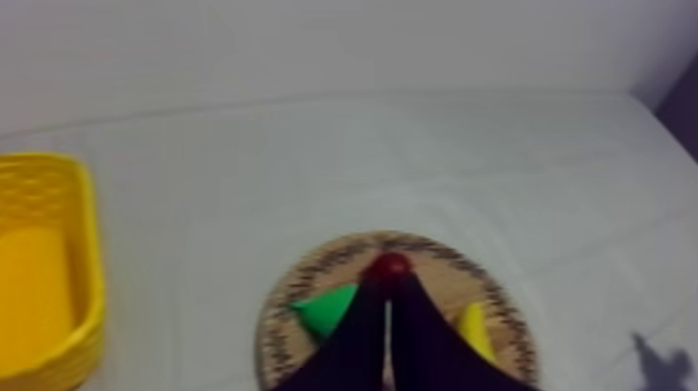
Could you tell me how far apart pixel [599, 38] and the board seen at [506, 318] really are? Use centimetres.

79

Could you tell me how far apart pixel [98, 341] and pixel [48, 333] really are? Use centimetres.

11

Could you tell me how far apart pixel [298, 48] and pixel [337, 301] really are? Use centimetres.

42

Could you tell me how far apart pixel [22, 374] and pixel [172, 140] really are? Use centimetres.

44

